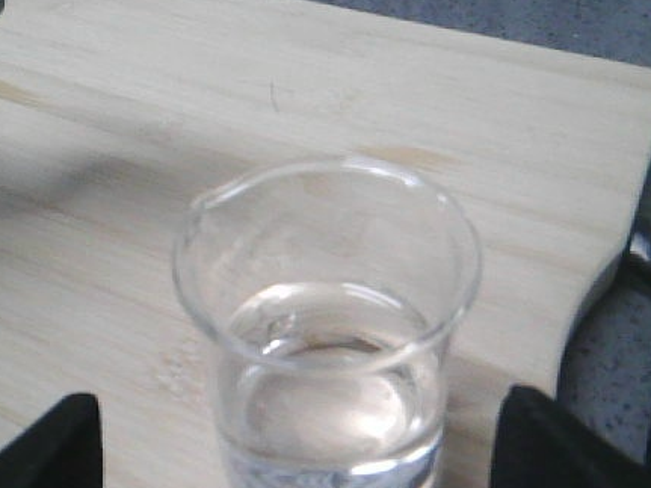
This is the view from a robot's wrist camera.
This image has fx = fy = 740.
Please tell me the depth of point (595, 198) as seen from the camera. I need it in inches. 8.6 inches from the camera.
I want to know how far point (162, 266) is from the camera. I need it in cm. Approximately 19.8 centimeters.
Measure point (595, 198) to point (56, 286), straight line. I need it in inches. Roughly 6.0 inches.
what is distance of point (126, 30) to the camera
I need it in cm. I'd say 30.1 centimeters.
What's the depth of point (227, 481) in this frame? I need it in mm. About 150 millimeters.
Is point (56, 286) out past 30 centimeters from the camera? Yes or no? no
